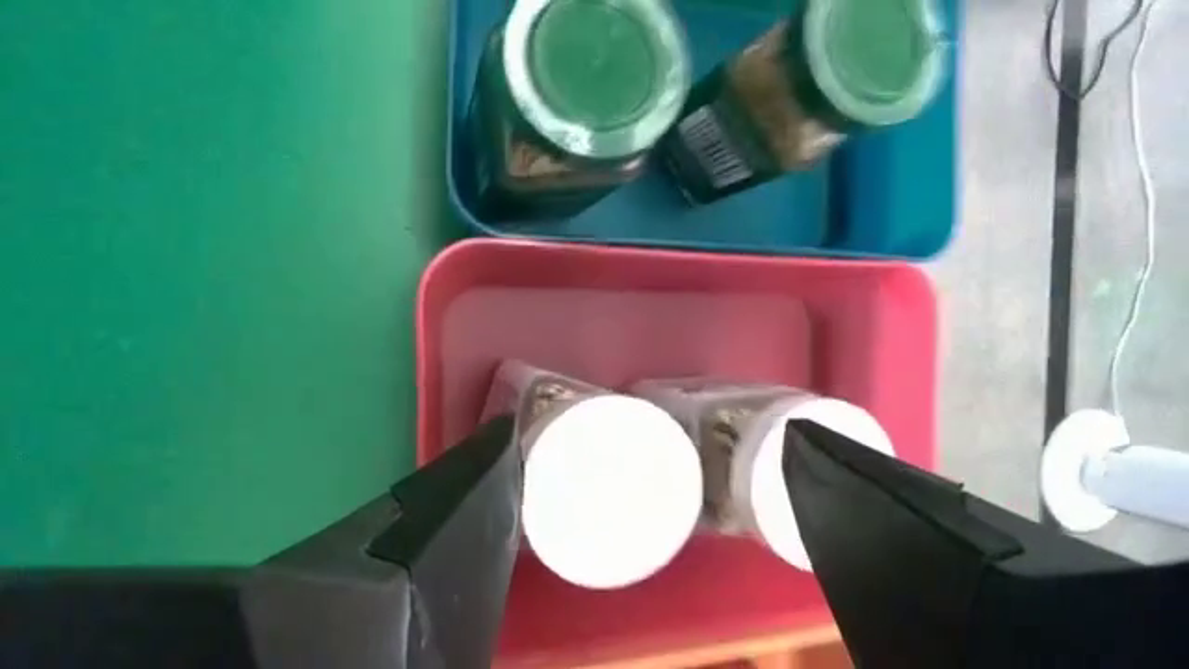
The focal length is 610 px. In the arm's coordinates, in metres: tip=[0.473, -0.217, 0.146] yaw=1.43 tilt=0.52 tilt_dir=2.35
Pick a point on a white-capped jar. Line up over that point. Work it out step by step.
White-capped jar: pixel (614, 467)
Spot straight below the gripper: (602, 423)
Error right in the picture ≈ 0.003 m
Error up in the picture ≈ -0.011 m
Picture right, in the arm's axes = (cos(yaw), sin(yaw)) = (cos(1.43), sin(1.43)) = (0.140, 0.990)
Picture up, in the arm's axes = (-sin(yaw), cos(yaw)) = (-0.990, 0.140)
Move = error right × picture right + error up × picture up = 0.003 × (0.140, 0.990) + (-0.011) × (-0.990, 0.140) = (0.011, 0.001) m
Target = tip + move = (0.473, -0.217) + (0.011, 0.001) = (0.484, -0.216) m
Length of the move = √(0.011² + 0.001²) = 0.011 m
Already lined up (within 0.02 m)? 0.011 < 0.02, so yes
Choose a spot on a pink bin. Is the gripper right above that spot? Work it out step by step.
Pink bin: pixel (617, 316)
Spot straight below the gripper: (602, 423)
Error right in the picture ≈ 0.041 m
Error up in the picture ≈ 0.033 m
Picture right, in the arm's axes = (cos(yaw), sin(yaw)) = (cos(1.43), sin(1.43)) = (0.140, 0.990)
Picture up, in the arm's axes = (-sin(yaw), cos(yaw)) = (-0.990, 0.140)
Move = error right × picture right + error up × picture up = 0.041 × (0.140, 0.990) + 0.033 × (-0.990, 0.140) = (-0.027, 0.045) m
Target = tip + move = (0.473, -0.217) + (-0.027, 0.045) = (0.446, -0.172) m
Length of the move = √((-0.027)² + 0.045²) = 0.052 m
Lined up (within 0.02 m)? 0.052 ≥ 0.02, so no
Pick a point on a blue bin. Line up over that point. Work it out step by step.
Blue bin: pixel (864, 207)
Spot straight below the gripper: (602, 423)
Error right in the picture ≈ 0.144 m
Error up in the picture ≈ 0.083 m
Picture right, in the arm's axes = (cos(yaw), sin(yaw)) = (cos(1.43), sin(1.43)) = (0.140, 0.990)
Picture up, in the arm's axes = (-sin(yaw), cos(yaw)) = (-0.990, 0.140)
Move = error right × picture right + error up × picture up = 0.144 × (0.140, 0.990) + 0.083 × (-0.990, 0.140) = (-0.062, 0.154) m
Target = tip + move = (0.473, -0.217) + (-0.062, 0.154) = (0.411, -0.063) m
Length of the move = √((-0.062)² + 0.154²) = 0.166 m
Already lined up (within 0.02 m)? 0.166 ≥ 0.02, so no
